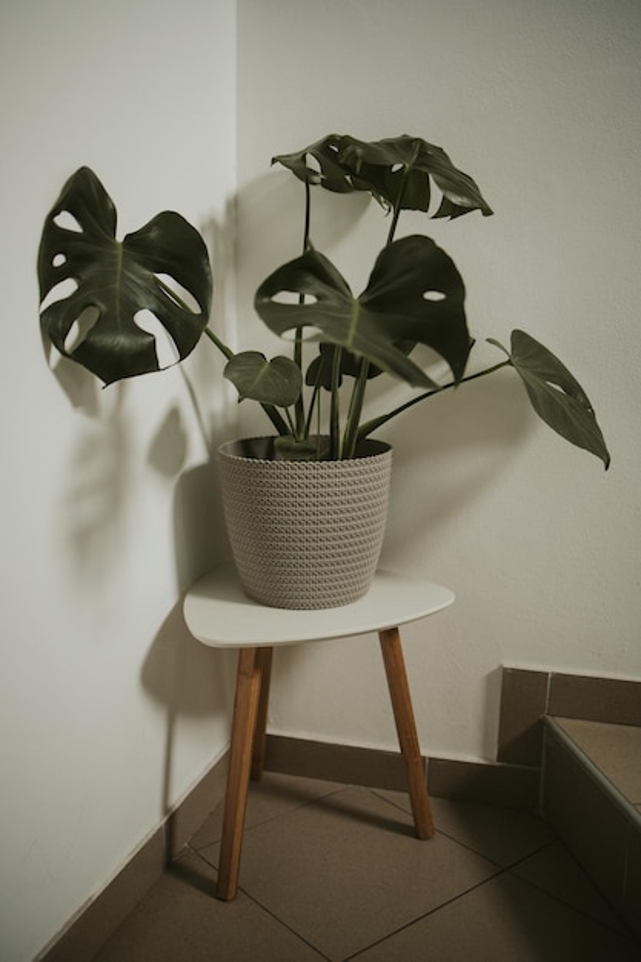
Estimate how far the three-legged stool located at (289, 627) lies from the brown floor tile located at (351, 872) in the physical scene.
0.44 m.
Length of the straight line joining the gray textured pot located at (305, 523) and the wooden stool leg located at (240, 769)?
0.37 m.
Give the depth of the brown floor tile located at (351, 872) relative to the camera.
1.60 m.
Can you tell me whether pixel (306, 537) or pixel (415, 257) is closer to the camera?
Pixel (415, 257).
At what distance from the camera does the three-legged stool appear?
1.45 m.
